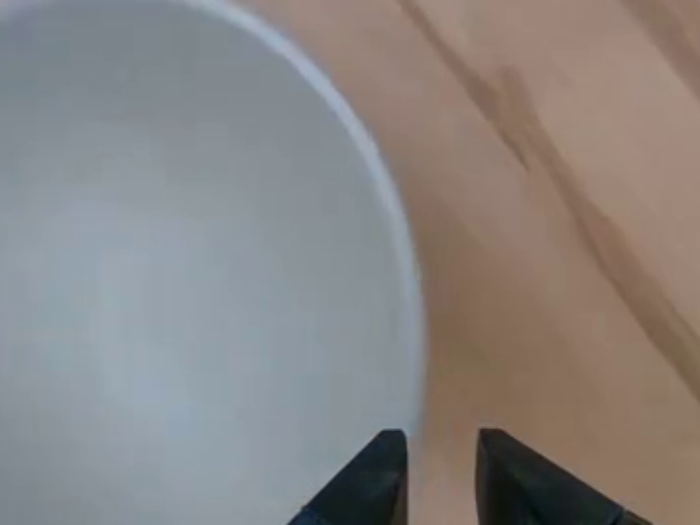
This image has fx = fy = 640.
Operator: Does the hand's line of travel pass the white bowl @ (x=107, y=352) at a distance of 4 cm or less?
Robot: no
Operator: Along the viewing direction, how far away is the white bowl? Reply in plain English.
Robot: It's about 18.7 cm away.
